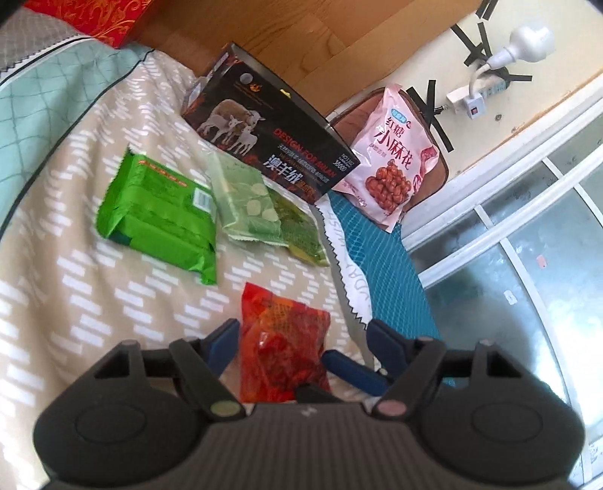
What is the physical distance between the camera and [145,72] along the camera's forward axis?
0.21 meters

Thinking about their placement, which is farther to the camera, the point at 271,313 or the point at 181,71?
the point at 181,71

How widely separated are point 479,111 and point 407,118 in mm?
180

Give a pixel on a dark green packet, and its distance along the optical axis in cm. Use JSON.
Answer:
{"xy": [301, 230], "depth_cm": 26.5}

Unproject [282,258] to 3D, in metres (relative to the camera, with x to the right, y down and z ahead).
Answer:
(-0.022, -0.001, 0.235)

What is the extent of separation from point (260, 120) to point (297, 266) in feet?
0.47

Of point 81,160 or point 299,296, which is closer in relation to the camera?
point 81,160

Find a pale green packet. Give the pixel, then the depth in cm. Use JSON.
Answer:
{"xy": [245, 199], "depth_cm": 20.2}

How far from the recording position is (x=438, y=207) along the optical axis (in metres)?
0.72

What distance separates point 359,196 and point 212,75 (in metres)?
0.33

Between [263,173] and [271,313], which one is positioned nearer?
[271,313]

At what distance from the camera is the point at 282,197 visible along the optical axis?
0.29 meters

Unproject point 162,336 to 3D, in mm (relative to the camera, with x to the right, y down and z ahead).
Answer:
(-70, 37, 118)

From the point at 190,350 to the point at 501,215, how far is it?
0.79m

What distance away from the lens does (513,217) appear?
1.796ft

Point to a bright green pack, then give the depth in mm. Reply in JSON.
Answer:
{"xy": [158, 210], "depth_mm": 133}

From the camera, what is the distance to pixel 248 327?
0.506 feet

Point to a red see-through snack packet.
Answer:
[283,339]

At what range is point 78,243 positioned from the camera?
10.0 centimetres

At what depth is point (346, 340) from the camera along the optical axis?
9.55 inches

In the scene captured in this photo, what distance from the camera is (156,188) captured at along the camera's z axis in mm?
138

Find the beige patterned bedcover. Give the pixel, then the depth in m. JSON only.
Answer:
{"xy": [75, 301], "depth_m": 0.089}
